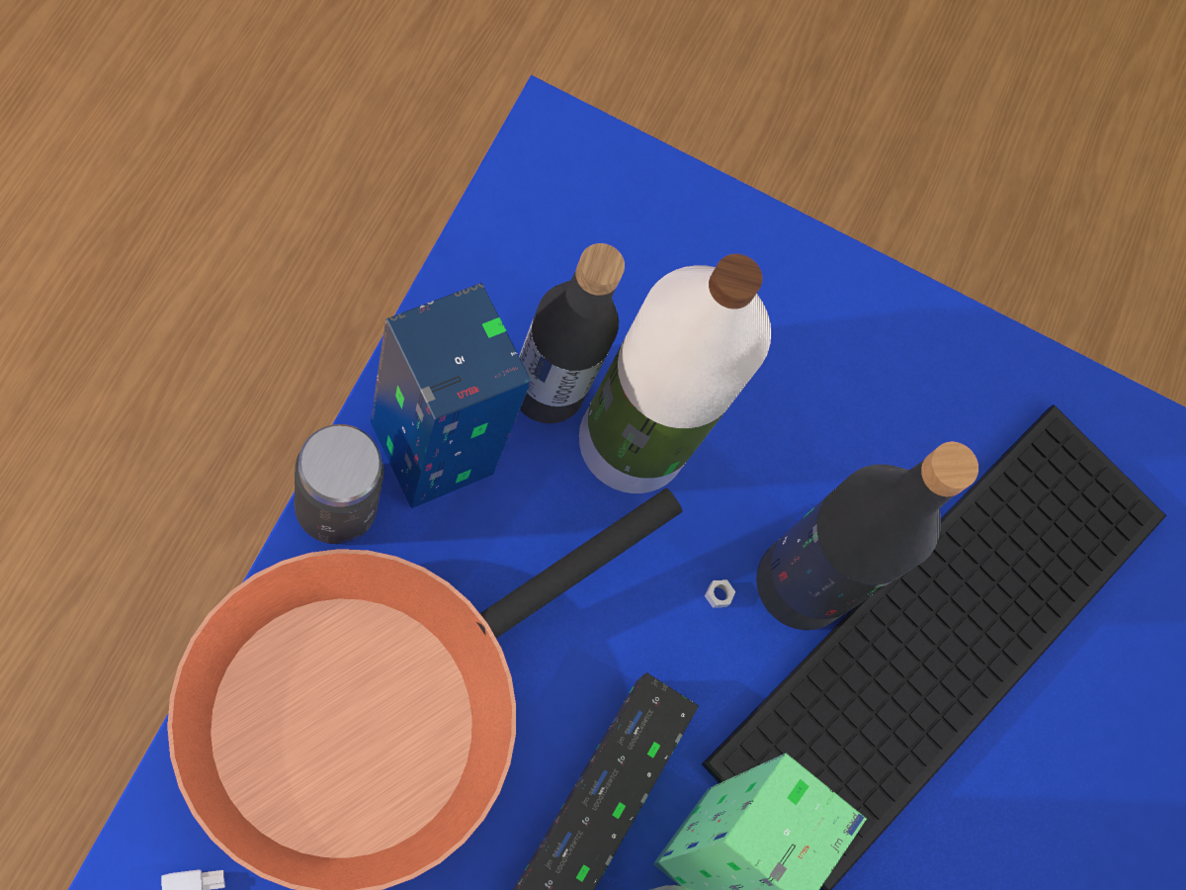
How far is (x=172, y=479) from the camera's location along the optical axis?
186.9 cm

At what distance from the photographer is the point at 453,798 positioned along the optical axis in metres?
1.117

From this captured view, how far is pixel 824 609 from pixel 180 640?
0.932m

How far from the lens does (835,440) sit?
50.12 inches

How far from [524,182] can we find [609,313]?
0.258 metres

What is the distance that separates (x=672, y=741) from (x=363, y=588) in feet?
0.827

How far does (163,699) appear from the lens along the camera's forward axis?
70.27 inches

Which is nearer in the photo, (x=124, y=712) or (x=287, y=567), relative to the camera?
(x=287, y=567)

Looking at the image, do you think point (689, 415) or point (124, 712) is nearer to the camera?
point (689, 415)

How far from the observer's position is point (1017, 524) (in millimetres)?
1263

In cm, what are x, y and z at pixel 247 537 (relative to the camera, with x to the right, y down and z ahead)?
(-41.3, 11.0, 186.3)

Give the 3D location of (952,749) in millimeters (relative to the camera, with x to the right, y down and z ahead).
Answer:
(275, 232, 1192)

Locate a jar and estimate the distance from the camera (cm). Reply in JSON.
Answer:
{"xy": [337, 484], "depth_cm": 107.2}

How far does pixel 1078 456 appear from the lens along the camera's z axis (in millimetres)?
1291

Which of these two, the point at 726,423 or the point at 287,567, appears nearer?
the point at 287,567

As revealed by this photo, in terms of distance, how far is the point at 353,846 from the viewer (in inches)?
43.22

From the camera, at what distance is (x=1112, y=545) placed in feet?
4.166

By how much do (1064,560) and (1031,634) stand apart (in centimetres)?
7.1
